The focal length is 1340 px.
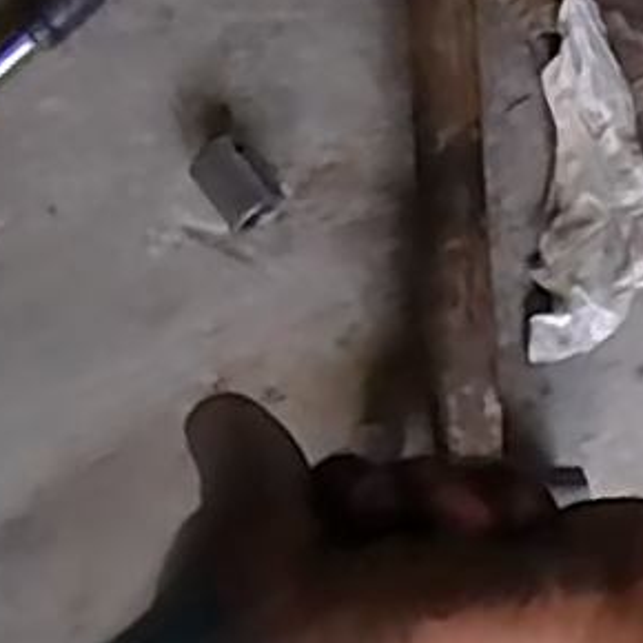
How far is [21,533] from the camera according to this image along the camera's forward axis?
0.63m

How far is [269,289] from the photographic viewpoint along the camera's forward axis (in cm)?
64.3

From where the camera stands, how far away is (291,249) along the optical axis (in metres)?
0.64

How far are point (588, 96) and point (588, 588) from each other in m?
0.43

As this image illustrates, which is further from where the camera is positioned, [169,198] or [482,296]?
[169,198]

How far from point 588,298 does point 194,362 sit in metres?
0.19

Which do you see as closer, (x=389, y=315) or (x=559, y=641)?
(x=559, y=641)

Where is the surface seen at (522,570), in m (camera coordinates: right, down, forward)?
(0.035, 0.043, 0.234)

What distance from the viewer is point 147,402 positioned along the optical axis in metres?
0.64

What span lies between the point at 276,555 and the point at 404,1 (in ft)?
1.53

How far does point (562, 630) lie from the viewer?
0.22 metres

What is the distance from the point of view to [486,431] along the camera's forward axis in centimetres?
58.0

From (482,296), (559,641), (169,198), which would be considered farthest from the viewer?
(169,198)

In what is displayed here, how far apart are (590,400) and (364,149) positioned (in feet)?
0.53

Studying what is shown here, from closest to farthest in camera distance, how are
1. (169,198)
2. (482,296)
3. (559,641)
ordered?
(559,641)
(482,296)
(169,198)

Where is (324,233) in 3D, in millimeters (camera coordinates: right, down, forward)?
(2, -42, 640)

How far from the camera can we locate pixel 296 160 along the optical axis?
25.46 inches

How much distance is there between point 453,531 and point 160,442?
1.295ft

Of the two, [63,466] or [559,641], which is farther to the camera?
[63,466]

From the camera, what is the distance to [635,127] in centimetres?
62.2

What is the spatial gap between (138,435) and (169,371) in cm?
3.3

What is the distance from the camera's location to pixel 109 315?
642 mm

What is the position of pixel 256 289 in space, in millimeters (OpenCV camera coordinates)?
(-31, -15, 643)
